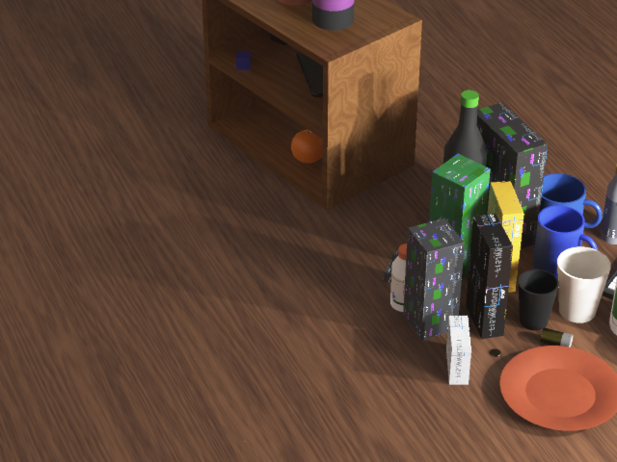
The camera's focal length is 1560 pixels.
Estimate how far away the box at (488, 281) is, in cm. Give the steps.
Real size ~ 21.7 cm
Opposite edges: (484, 338), (494, 213)
Apparent size = sqrt((494 - 484)**2 + (338 - 213)**2) = 125 px
Distance from the camera = focal length * real size / apparent size = 1560 * 21.7 / 125 = 270.8 cm
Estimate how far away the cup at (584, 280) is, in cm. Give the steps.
Real size ~ 12.7 cm
Opposite edges: (584, 247), (584, 321)
Apparent size = 321 - 247 = 74 px
Distance from the camera = focal length * real size / apparent size = 1560 * 12.7 / 74 = 267.7 cm
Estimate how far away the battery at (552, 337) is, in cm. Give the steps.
Real size ~ 5.1 cm
Opposite edges: (541, 334), (571, 342)
Apparent size = sqrt((571 - 541)**2 + (342 - 334)**2) = 31 px
Distance from the camera = focal length * real size / apparent size = 1560 * 5.1 / 31 = 256.6 cm
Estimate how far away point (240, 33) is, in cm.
304.9
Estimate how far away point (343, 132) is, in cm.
283.8
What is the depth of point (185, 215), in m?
2.907
